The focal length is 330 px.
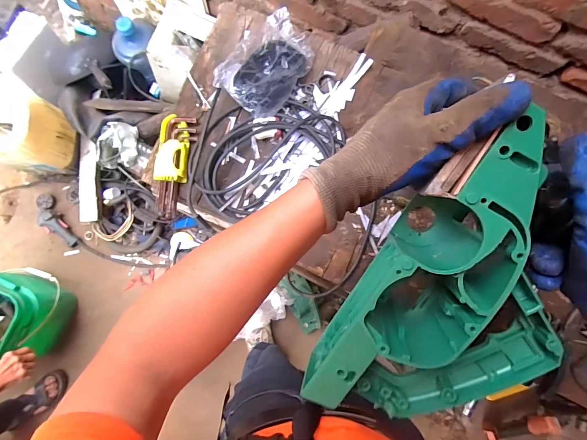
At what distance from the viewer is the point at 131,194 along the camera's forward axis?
1261 mm

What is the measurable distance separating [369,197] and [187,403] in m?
1.40

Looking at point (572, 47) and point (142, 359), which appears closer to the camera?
point (142, 359)

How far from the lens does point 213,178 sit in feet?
1.79

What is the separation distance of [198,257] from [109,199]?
3.801 feet

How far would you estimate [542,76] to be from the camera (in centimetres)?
81.0

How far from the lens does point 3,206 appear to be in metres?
1.37

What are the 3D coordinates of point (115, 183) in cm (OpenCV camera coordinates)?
(-70.3, -14.5, 125.7)

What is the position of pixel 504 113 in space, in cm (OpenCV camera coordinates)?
(13.1, -6.7, 21.5)

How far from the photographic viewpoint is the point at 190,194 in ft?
1.75

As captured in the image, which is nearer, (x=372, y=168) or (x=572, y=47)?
(x=372, y=168)

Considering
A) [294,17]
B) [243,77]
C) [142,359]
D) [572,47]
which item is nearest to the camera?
[142,359]

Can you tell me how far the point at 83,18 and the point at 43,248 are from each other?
1019 millimetres

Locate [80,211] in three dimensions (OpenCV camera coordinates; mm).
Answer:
(-862, -35, 1278)

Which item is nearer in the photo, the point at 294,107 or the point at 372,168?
the point at 372,168

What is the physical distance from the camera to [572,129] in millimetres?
598

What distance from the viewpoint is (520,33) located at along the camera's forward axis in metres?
0.72

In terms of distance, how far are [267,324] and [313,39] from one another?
98.5 centimetres

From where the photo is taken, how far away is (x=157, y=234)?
1.29m

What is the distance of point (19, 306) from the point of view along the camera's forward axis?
38.85 inches

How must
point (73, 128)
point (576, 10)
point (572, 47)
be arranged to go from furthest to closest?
point (73, 128)
point (572, 47)
point (576, 10)

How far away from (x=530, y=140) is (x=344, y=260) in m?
0.34

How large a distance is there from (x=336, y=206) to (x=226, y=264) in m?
0.10
